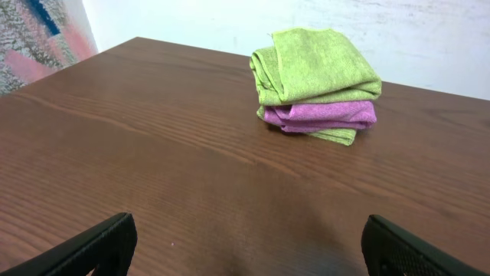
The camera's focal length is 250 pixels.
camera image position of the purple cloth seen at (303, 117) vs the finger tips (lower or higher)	Higher
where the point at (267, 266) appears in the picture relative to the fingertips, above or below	Below
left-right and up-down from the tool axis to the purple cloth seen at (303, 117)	2.9 inches to the right, 1.8 inches down
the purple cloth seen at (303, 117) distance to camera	12.6 inches
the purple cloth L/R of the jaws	Right
